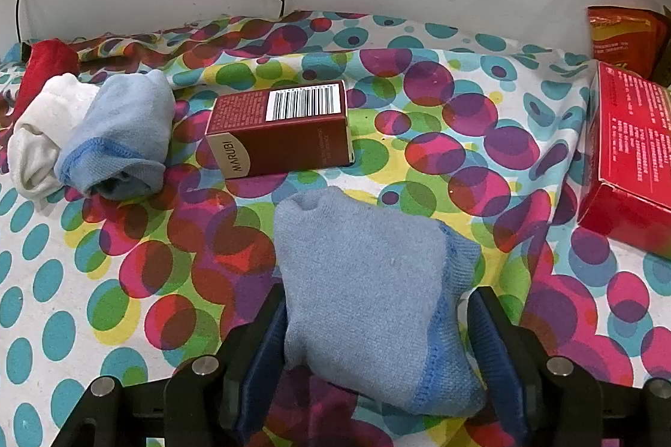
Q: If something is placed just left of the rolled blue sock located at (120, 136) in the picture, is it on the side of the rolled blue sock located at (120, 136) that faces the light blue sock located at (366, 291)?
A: no
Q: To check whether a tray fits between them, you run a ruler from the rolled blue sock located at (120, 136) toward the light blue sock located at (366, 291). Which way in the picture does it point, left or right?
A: right
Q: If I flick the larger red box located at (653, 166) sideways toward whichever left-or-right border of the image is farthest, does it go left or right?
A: left
